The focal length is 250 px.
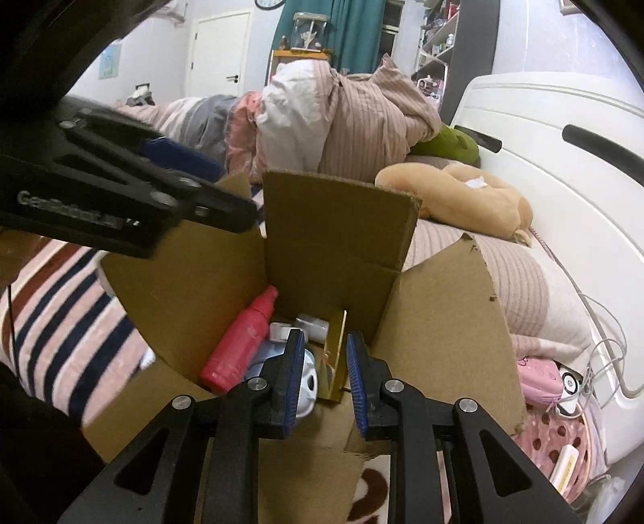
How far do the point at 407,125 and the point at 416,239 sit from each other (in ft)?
1.24

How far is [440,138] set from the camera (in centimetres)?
59.9

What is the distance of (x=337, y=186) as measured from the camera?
18.0 cm

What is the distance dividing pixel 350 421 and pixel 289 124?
21.58 inches

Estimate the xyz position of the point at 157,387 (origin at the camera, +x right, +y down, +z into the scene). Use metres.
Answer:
(-0.088, 0.061, 0.102)

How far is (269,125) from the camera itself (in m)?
0.48

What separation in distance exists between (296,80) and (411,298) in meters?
0.55

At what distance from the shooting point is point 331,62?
1961 millimetres

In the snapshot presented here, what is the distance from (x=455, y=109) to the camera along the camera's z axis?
1011 mm

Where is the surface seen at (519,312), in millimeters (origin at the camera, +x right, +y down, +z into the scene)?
(239, 45, 227)

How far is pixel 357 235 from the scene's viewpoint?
0.655 ft

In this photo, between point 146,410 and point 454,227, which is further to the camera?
point 454,227

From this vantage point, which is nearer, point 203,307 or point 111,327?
point 203,307

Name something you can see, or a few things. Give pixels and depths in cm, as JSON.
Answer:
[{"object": "open cardboard box", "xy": [337, 238], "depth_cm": 20.7}, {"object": "flat gold box", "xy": [335, 355], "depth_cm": 22.6}, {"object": "red spray bottle", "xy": [242, 343], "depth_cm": 19.5}]

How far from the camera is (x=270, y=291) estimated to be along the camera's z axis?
0.25 m

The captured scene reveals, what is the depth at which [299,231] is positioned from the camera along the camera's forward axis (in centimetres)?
21.6

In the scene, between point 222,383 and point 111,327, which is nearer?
point 222,383

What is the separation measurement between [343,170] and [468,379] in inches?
22.43
